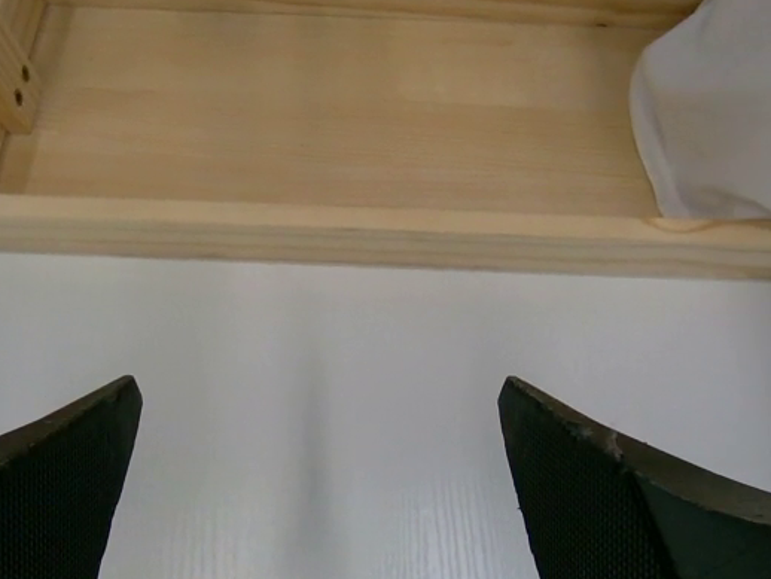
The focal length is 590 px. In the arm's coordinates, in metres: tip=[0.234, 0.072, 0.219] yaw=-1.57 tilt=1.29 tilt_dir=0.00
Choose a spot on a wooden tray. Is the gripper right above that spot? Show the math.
Wooden tray: pixel (215, 101)
Spot straight below the gripper: (322, 485)
Gap right in the picture ≈ -0.082 m
Gap up in the picture ≈ 0.275 m
Picture right, in the arm's axes = (cos(yaw), sin(yaw)) = (cos(-1.57), sin(-1.57)) = (0.001, -1.000)
Picture up, in the arm's axes = (-sin(yaw), cos(yaw)) = (1.000, 0.001)
Move = gap right × picture right + gap up × picture up = -0.082 × (0.001, -1.000) + 0.275 × (1.000, 0.001) = (0.275, 0.082) m
New position = tip + move = (0.234, 0.072) + (0.275, 0.082) = (0.509, 0.154) m
Distance to move = √(0.275² + 0.082²) = 0.287 m
Lined up (within 0.02 m)? 0.287 ≥ 0.02, so no
